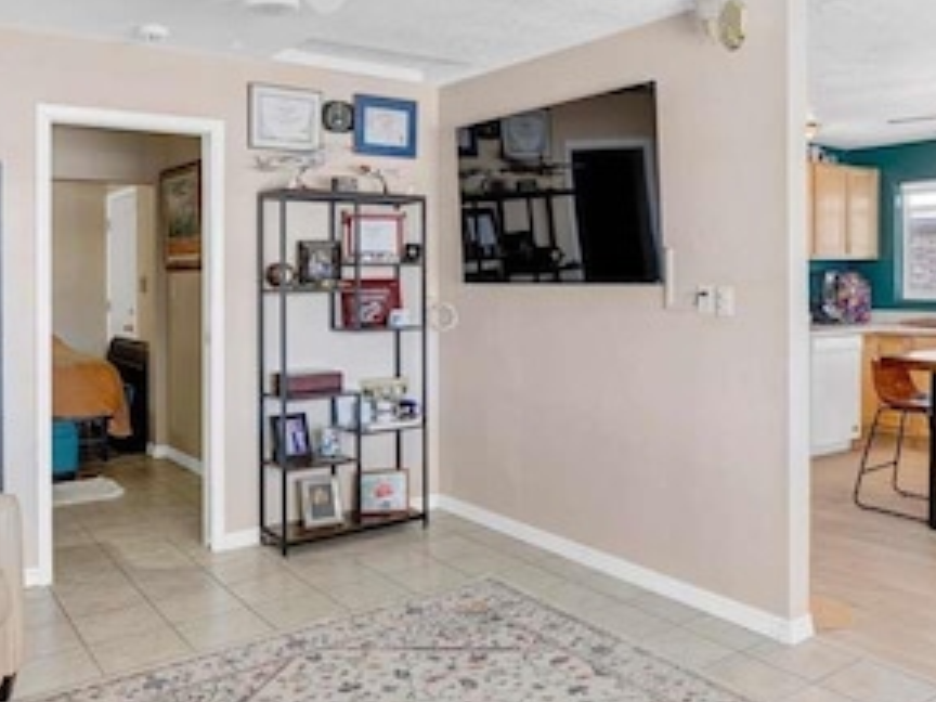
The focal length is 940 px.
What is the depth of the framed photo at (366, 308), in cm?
493.4
